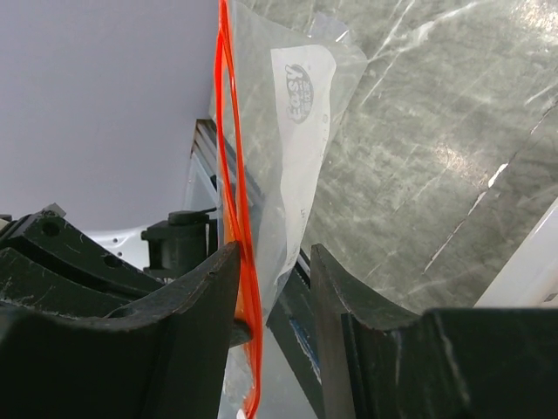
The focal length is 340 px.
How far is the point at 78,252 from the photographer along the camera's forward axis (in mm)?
170

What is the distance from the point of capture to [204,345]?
0.091 metres

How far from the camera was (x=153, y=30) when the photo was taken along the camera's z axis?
0.553 meters

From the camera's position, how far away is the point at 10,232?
16.0 cm

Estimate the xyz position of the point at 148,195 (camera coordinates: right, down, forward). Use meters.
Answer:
(-0.303, -0.026, 0.755)

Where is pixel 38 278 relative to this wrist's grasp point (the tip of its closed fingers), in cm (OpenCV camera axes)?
(-10.5, 1.3, 0.2)

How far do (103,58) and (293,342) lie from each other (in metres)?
0.526

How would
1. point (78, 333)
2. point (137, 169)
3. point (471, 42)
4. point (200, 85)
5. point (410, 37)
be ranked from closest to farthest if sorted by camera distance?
point (78, 333), point (471, 42), point (410, 37), point (200, 85), point (137, 169)

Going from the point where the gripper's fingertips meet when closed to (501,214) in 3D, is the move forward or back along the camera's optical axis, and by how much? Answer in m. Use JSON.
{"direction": "forward", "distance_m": 0.077}

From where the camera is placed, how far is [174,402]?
7.2 cm

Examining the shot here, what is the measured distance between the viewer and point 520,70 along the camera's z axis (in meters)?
0.211

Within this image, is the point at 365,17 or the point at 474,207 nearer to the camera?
the point at 474,207

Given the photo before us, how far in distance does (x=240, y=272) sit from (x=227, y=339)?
3.5cm

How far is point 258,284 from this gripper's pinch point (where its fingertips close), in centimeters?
3.8

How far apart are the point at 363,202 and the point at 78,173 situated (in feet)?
1.878

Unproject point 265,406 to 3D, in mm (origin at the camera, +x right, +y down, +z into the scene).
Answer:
(-31, 308, 527)

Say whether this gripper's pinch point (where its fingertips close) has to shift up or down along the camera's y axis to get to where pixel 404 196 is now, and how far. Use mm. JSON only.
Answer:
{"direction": "up", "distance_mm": 28}

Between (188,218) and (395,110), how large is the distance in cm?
28.3

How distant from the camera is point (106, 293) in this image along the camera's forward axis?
169 millimetres

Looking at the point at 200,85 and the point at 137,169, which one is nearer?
the point at 200,85

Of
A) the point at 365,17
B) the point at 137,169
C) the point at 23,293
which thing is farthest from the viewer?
the point at 137,169

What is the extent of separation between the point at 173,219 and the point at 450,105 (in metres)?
0.336

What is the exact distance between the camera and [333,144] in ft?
1.186

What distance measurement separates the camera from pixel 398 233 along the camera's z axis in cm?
29.9

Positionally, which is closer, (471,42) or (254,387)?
(254,387)

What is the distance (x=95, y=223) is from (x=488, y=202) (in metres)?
0.748

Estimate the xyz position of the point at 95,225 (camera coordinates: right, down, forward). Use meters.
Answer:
(-0.414, 0.039, 0.741)
